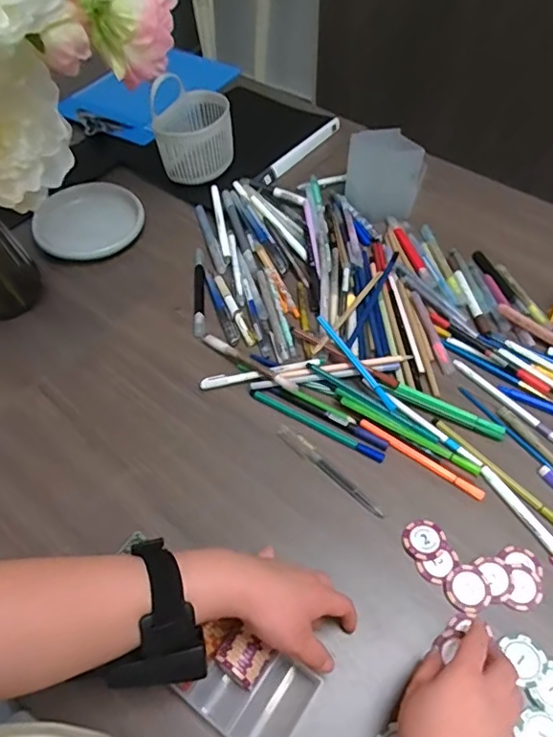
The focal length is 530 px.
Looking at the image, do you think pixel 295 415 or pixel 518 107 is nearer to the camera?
pixel 295 415

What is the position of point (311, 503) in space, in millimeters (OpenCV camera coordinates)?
(35, 136, 537)

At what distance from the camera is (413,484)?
54.6 centimetres

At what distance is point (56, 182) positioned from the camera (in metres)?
0.475

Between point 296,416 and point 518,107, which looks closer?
point 296,416

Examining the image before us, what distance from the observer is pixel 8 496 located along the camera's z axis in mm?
535

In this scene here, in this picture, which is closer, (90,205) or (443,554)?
(443,554)

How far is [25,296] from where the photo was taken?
70.6 centimetres

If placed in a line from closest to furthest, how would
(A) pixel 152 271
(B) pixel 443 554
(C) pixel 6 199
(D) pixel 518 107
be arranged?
(C) pixel 6 199, (B) pixel 443 554, (A) pixel 152 271, (D) pixel 518 107

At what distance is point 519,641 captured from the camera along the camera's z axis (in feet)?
1.495

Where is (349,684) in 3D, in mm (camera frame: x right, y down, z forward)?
(62, 267, 451)

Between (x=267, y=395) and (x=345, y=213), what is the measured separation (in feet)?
1.081

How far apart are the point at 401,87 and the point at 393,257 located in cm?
94.8

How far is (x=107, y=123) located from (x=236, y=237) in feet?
1.288

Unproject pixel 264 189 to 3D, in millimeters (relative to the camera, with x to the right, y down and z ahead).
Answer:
(-18, -270, 803)

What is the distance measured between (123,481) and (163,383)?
0.122 meters

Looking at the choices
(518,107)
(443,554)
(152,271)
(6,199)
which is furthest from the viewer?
(518,107)

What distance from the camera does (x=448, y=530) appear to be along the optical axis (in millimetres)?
513

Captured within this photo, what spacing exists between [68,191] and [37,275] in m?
0.176

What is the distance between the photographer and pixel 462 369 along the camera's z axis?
0.627 meters

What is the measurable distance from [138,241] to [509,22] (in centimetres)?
124.0

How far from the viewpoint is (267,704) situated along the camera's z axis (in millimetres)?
425

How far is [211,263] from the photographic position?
0.733 metres
